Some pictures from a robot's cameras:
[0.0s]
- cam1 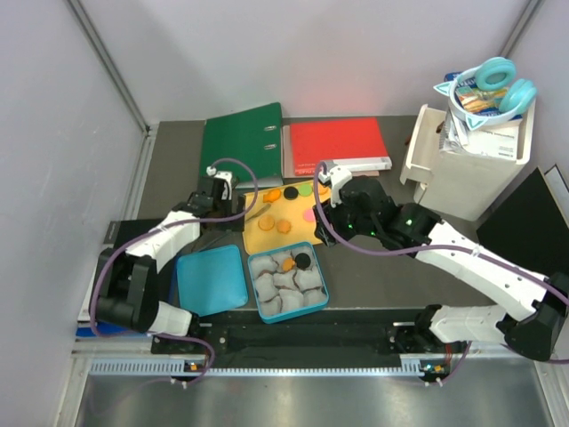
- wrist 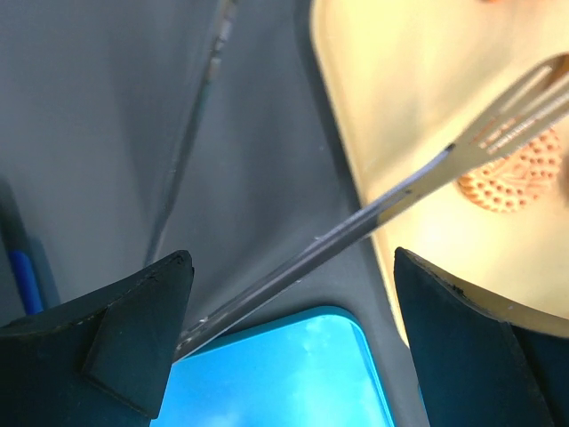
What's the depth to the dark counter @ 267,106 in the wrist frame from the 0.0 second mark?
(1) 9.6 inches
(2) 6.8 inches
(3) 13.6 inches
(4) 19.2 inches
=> 2
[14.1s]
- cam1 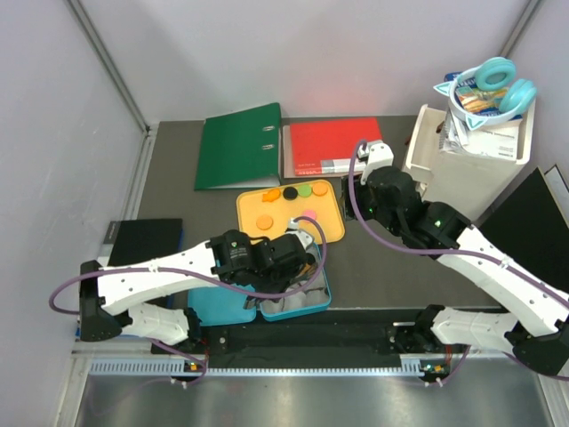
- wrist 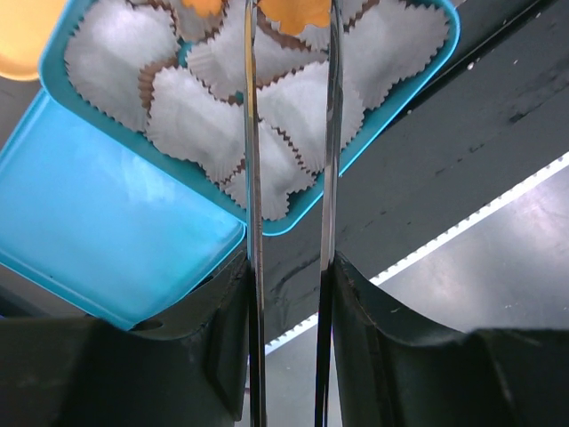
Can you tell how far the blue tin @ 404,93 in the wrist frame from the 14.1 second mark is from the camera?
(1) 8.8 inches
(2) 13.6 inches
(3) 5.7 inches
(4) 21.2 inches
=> 1
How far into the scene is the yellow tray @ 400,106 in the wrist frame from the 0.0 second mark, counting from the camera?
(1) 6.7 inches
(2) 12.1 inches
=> 1
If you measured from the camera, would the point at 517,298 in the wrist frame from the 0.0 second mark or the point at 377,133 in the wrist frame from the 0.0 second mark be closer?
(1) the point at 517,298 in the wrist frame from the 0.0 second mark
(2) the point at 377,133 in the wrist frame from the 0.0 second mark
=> 2
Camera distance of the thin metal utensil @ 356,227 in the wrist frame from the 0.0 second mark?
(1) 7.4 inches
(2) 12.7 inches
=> 1
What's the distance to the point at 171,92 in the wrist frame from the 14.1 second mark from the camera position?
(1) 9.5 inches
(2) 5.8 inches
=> 1
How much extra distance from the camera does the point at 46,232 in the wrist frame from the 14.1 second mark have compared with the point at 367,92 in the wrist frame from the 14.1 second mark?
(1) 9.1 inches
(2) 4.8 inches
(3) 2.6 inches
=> 3
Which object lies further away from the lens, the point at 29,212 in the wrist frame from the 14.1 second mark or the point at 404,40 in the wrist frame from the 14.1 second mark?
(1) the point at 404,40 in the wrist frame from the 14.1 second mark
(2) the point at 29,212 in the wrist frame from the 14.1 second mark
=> 2
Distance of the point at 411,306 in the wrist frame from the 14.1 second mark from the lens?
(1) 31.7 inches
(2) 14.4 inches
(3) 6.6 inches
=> 2
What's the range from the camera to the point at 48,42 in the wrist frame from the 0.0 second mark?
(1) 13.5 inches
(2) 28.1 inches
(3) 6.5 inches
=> 3
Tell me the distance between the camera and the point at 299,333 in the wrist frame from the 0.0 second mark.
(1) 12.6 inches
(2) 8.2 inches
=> 2
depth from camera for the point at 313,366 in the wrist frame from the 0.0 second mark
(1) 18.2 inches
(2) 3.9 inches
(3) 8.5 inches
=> 3
